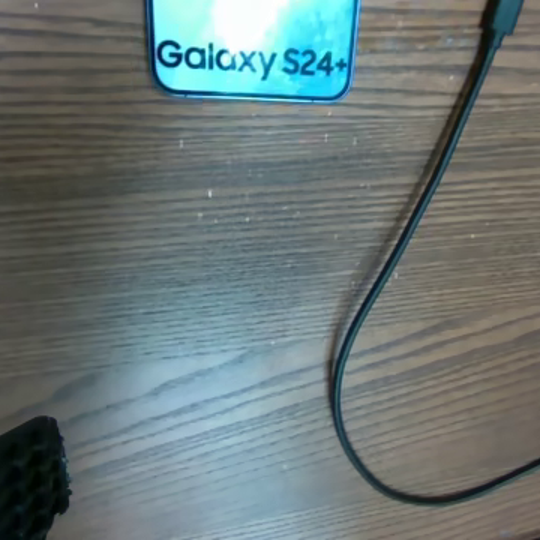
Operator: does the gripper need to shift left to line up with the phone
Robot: Yes
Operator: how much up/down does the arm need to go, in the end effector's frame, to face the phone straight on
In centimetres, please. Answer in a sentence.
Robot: Go 6.7 centimeters up.
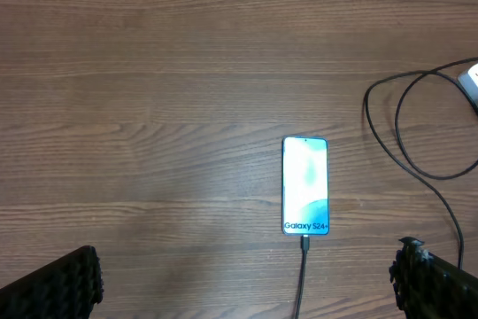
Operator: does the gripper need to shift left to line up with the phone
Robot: No
